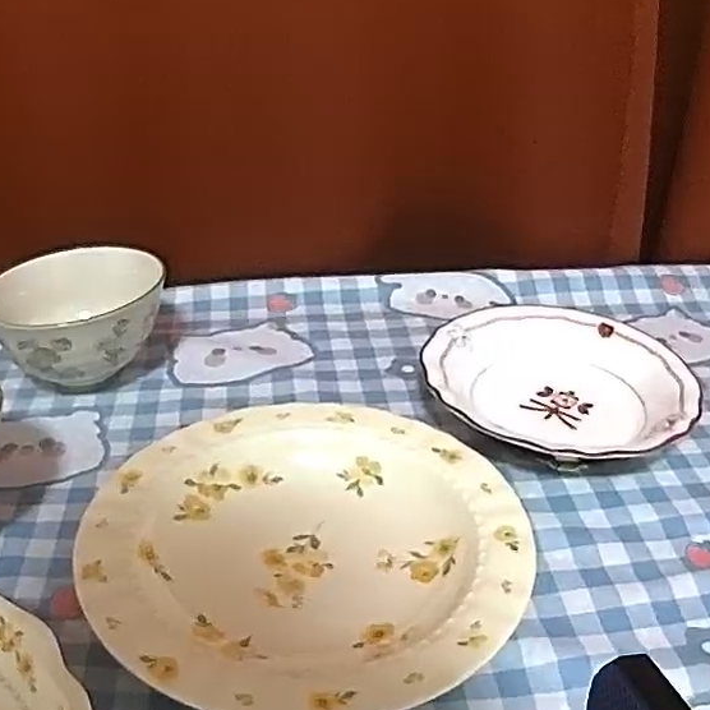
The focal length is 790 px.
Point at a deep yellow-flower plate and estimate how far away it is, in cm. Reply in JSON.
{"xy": [275, 563], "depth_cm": 37.8}
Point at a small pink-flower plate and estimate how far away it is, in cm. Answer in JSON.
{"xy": [566, 385], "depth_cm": 49.6}
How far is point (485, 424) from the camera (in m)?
0.429
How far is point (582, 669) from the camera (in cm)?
31.8
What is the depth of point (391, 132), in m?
0.581
